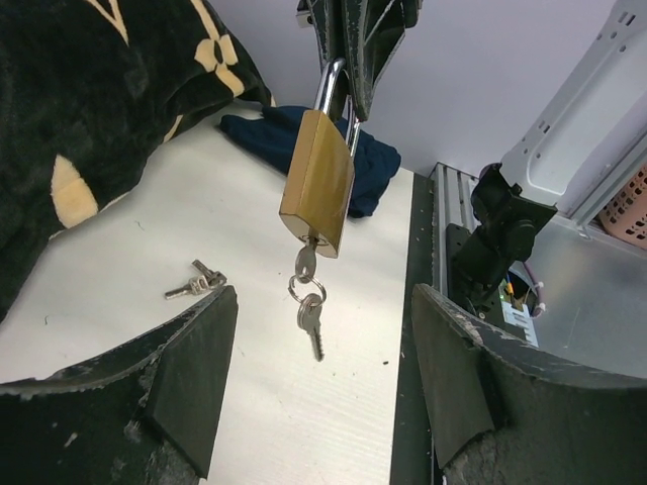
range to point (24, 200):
31 centimetres.
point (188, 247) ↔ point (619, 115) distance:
44 centimetres.
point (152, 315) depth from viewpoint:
35 centimetres.
